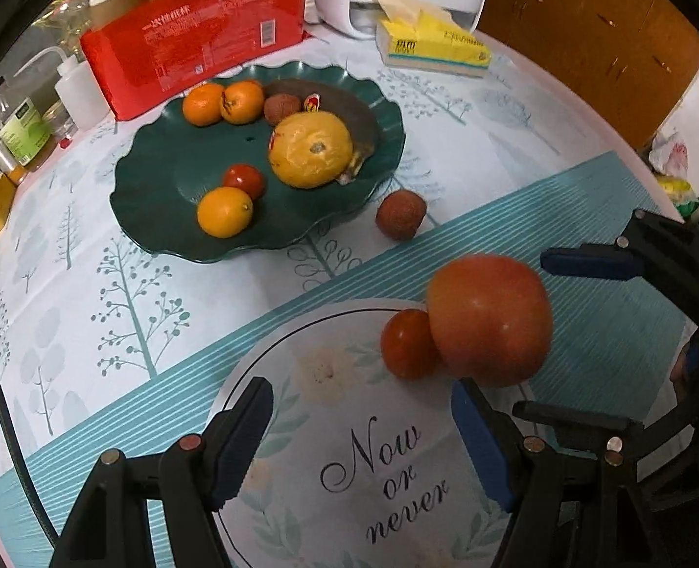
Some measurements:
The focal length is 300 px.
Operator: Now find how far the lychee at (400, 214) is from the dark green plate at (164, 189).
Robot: Approximately 18.2 cm.
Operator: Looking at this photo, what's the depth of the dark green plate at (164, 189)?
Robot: Its depth is about 19.8 cm.
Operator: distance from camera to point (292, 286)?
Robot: Roughly 17.5 cm.
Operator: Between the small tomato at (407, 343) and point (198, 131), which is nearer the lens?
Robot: Going with the small tomato at (407, 343).
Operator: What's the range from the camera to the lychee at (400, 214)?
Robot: Estimated at 16.9 cm.
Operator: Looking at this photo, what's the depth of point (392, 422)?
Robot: It's roughly 14.5 cm from the lens.
